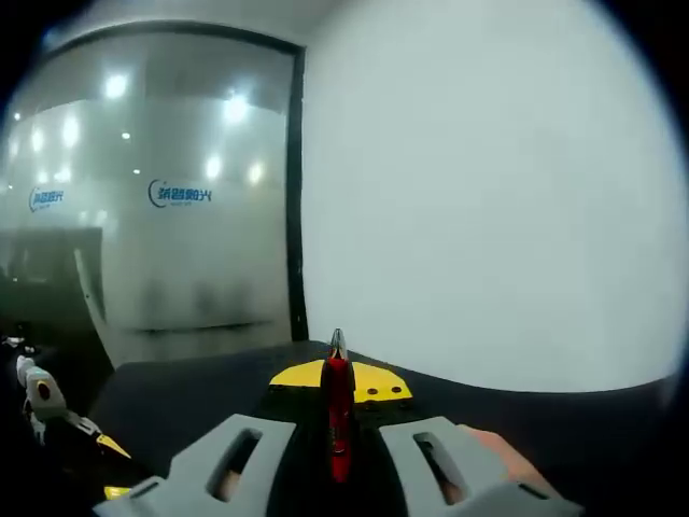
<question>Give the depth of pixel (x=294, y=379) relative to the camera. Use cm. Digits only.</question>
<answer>8.8</answer>
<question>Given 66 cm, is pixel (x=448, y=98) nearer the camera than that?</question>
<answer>yes</answer>
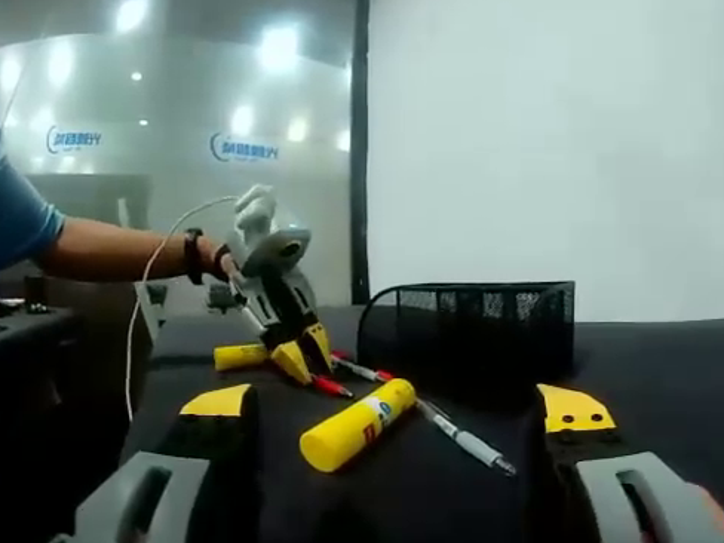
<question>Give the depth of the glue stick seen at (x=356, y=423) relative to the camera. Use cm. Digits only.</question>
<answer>18.5</answer>
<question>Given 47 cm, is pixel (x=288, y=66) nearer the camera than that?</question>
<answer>no</answer>
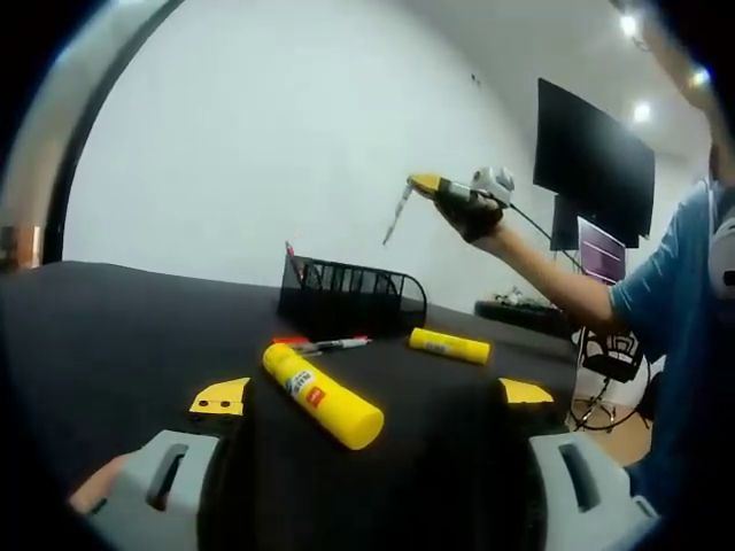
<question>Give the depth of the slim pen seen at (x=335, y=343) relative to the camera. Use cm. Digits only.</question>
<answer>27.7</answer>
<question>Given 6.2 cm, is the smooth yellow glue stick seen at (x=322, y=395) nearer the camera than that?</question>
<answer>no</answer>
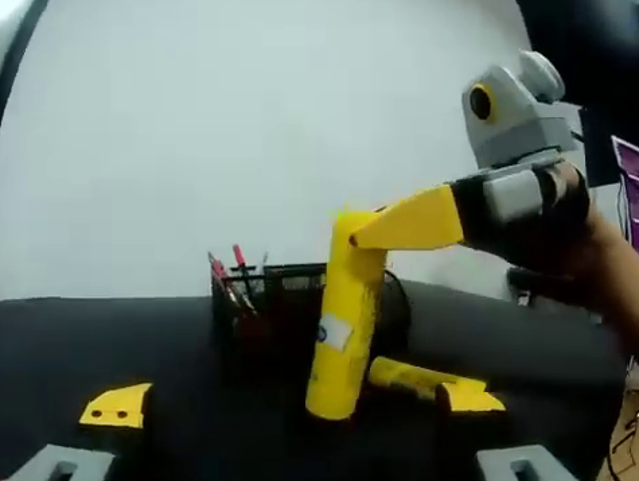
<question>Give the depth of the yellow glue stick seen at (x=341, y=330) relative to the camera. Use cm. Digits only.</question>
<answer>12.9</answer>
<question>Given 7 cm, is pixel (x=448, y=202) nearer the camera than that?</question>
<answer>no</answer>
